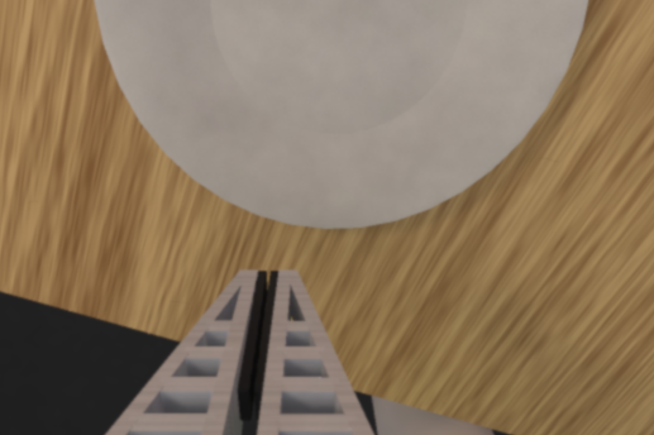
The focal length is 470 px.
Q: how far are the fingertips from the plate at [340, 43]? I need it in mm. 140 mm
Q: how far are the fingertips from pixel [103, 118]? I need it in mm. 163 mm
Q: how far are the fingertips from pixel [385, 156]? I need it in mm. 133 mm
